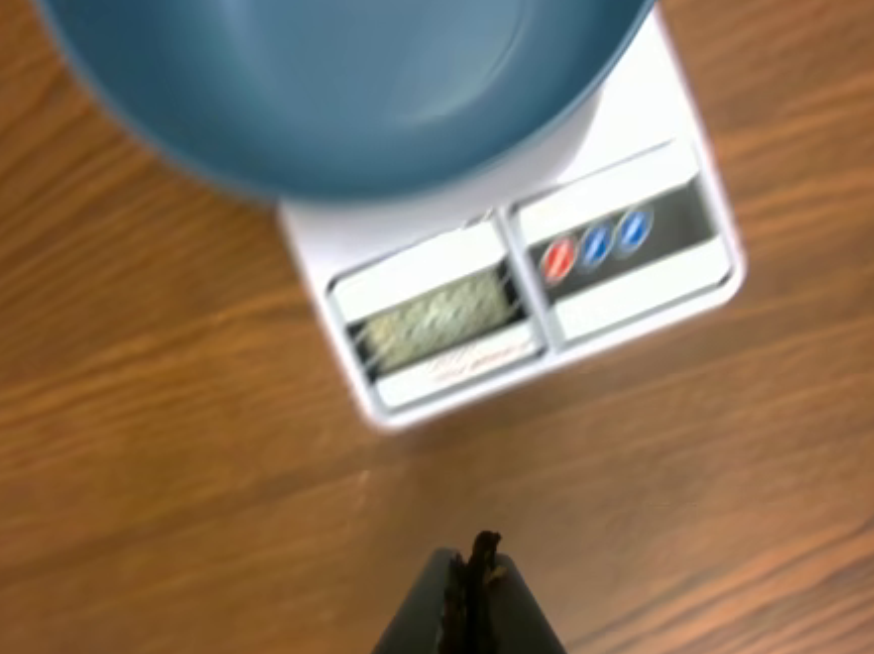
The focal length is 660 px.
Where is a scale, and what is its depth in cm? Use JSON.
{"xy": [483, 279], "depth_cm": 24.2}
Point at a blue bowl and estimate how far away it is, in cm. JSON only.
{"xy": [321, 93], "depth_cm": 22.8}
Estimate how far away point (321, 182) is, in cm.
19.0
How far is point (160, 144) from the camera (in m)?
0.162
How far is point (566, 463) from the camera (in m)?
0.264
